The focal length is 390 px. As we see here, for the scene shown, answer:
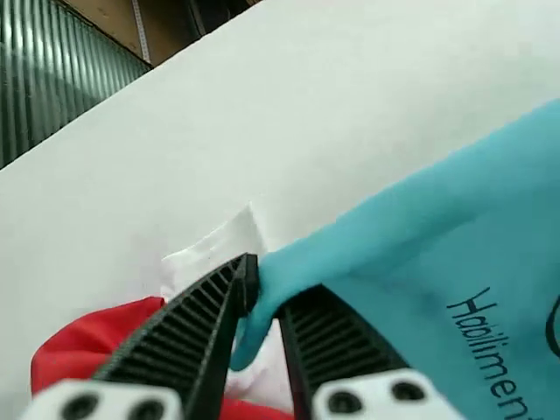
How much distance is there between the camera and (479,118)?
0.27 meters

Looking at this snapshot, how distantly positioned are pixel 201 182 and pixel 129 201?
3.17 inches

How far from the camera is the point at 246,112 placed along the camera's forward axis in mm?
353

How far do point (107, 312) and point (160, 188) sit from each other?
0.12 metres

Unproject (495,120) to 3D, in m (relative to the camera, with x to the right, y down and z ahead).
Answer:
(0.146, -0.062, 0.270)

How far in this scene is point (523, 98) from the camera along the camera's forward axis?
26.7 cm

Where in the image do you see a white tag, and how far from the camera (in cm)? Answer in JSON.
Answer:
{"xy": [220, 249], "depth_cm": 32.1}

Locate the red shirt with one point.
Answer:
(88, 342)

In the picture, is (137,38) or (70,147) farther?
(137,38)

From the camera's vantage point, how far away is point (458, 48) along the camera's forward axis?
11.53 inches

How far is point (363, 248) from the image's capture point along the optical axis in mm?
116

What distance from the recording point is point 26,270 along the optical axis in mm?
410

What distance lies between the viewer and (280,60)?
35.3 centimetres

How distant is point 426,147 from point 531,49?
96mm

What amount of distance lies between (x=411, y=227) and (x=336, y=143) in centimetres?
20.4

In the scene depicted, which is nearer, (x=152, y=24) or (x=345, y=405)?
(x=345, y=405)

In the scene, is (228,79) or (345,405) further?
(228,79)

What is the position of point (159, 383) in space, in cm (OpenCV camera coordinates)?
(-2.4, 3.4, 7.9)

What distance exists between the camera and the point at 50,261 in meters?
0.40
